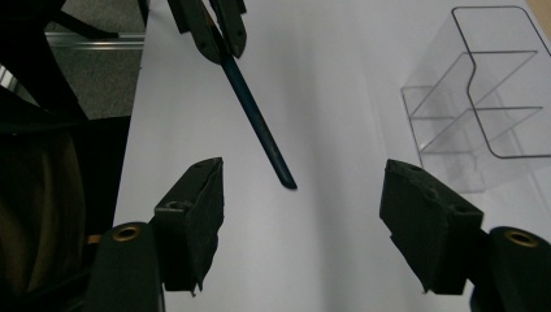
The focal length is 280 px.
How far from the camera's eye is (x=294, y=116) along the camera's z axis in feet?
0.976

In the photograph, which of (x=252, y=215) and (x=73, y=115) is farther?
(x=73, y=115)

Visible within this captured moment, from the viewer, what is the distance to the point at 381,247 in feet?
0.803

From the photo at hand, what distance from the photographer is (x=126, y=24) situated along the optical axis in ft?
3.819

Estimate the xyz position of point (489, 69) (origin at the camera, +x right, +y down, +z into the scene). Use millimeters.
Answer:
(178, -73, 233)

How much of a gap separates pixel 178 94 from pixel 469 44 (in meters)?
0.286

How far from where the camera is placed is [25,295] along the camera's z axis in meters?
0.283

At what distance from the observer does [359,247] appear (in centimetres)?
24.4

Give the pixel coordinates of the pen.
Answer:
(256, 122)

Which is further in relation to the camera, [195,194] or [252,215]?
[252,215]

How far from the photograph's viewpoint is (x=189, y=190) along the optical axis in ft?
0.256

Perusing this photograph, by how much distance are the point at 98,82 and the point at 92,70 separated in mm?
63

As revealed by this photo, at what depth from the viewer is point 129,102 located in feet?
3.318

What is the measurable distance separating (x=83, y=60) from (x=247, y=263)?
119.4cm

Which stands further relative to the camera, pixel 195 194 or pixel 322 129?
pixel 322 129

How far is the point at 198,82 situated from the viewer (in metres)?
0.312

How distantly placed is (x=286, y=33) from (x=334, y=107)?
118mm

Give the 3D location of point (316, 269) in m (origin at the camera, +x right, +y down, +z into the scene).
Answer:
(0.035, 0.094, 0.236)
